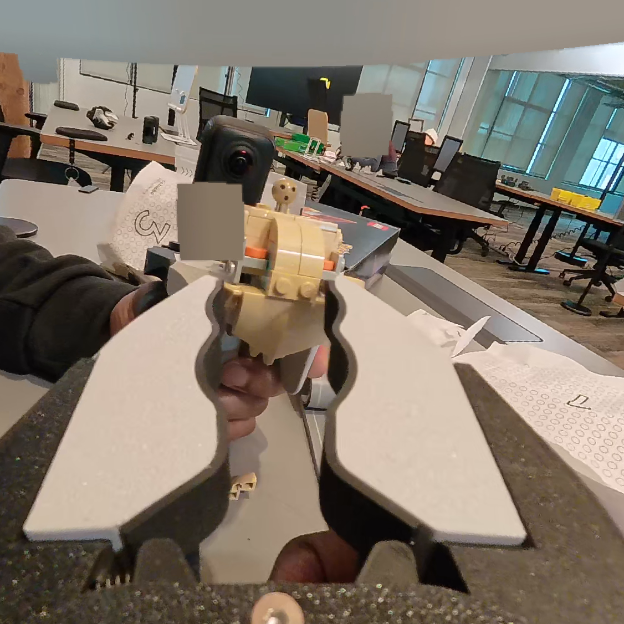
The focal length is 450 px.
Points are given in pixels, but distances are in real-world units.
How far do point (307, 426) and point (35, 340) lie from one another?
0.199m

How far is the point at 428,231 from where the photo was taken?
3.007 metres

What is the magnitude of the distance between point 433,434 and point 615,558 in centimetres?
2.8

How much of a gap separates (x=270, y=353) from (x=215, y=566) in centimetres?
13.4

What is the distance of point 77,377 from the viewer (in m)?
0.084

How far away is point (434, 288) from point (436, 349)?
651mm

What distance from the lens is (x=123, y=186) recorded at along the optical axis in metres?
1.941

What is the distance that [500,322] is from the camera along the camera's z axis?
65.5 cm

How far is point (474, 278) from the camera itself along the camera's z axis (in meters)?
4.249

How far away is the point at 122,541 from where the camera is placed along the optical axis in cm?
6.0

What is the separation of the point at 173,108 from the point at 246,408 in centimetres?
285.6

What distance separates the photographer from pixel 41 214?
59.0 cm

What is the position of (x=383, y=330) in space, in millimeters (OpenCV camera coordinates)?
(16, 4, 105)

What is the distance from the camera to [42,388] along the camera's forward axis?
0.297 metres

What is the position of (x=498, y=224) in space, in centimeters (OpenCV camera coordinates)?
(114.2, -54.2, 287.1)

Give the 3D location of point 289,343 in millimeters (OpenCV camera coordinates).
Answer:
(-8, 11, 151)

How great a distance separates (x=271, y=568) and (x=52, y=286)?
8.88 inches

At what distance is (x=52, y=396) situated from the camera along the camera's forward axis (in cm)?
8.0
